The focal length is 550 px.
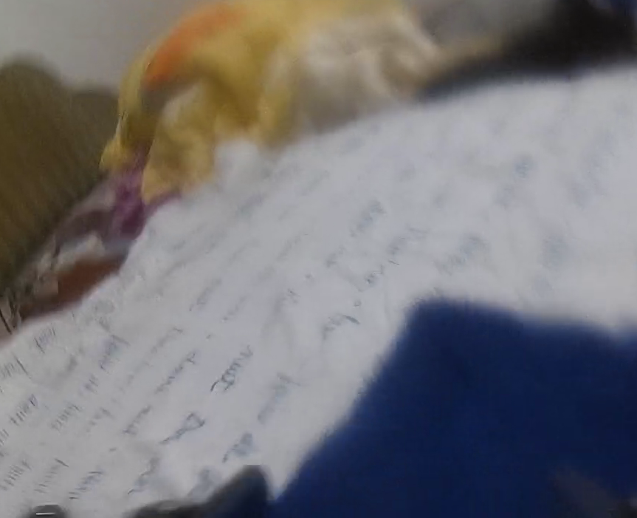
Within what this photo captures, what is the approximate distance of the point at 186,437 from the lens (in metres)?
0.31

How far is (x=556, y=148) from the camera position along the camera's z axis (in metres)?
0.38

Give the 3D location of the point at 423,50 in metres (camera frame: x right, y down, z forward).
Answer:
(0.131, -0.286, 0.701)

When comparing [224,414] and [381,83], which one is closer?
[224,414]

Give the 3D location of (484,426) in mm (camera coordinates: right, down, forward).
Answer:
(61, 62, 192)

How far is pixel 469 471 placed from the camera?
178 millimetres

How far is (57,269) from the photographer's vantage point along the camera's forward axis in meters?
0.81

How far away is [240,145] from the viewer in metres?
0.72

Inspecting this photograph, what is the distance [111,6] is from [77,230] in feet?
5.00

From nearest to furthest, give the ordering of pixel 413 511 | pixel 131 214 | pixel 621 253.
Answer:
pixel 413 511, pixel 621 253, pixel 131 214

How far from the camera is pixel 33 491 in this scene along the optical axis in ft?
1.14

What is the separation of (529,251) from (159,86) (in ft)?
2.59

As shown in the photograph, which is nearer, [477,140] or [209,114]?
[477,140]

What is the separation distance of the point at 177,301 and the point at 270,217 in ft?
0.39

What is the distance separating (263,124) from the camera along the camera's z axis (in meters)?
0.81

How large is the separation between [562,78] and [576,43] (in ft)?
0.39

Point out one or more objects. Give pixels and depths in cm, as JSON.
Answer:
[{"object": "deep blue knitted garment", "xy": [534, 441], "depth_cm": 17.5}]

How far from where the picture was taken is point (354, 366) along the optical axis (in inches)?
11.18
